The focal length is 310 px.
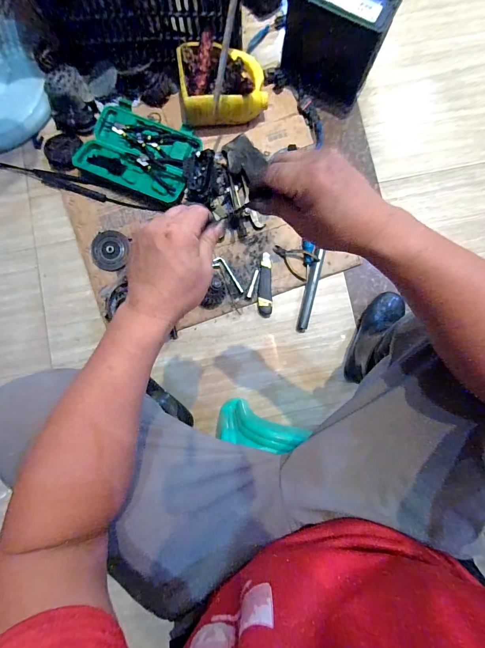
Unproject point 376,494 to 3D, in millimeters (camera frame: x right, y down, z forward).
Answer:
(170, 216, 390)

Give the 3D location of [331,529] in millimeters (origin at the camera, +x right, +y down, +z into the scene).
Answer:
(102, 237, 354)

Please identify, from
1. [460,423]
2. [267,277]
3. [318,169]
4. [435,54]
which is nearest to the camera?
[318,169]

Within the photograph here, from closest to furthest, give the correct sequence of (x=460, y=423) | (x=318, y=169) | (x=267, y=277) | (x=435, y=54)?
1. (x=318, y=169)
2. (x=460, y=423)
3. (x=267, y=277)
4. (x=435, y=54)

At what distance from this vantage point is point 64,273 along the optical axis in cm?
83.8

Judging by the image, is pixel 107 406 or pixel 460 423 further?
pixel 460 423

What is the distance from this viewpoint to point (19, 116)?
2.817 feet

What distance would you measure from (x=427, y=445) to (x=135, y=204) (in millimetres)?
846

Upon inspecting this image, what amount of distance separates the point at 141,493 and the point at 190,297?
234mm

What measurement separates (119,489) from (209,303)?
0.521 m

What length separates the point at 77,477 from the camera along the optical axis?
252 mm

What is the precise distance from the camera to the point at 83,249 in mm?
829

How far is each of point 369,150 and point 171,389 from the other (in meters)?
0.857

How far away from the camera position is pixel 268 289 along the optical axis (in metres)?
0.803

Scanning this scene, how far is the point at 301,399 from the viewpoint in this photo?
80.7cm

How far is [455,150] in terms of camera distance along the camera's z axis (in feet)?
2.982

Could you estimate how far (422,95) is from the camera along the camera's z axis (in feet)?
3.034

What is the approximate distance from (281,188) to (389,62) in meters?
1.048

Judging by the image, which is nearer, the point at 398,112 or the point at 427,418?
the point at 427,418

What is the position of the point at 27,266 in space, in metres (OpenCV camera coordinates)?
(-0.602, -0.162, 0.858)

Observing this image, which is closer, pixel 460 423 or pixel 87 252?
pixel 460 423

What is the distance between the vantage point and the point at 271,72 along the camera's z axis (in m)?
0.858

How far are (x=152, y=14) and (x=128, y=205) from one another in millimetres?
465
